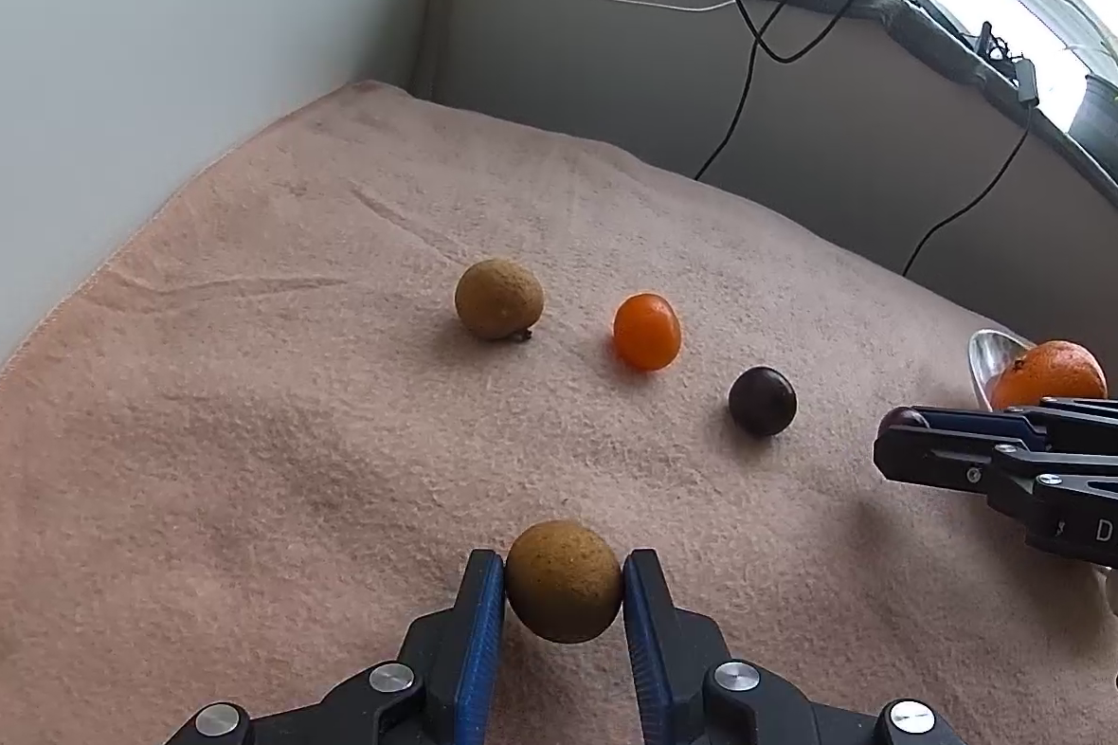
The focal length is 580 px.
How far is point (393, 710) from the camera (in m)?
0.070
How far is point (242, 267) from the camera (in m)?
0.182
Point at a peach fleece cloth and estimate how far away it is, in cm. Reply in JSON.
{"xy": [197, 451], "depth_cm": 13.1}
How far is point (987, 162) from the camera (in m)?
0.412
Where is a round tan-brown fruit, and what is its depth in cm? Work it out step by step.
Position in the image: (564, 581)
Opposite edges: (564, 519), (564, 644)
Size in the image = 644 - 519 = 125 px
Real size: about 2.6 cm
Depth = focal length * real size / size in the image = 580 * 2.6 / 125 = 12.1 cm
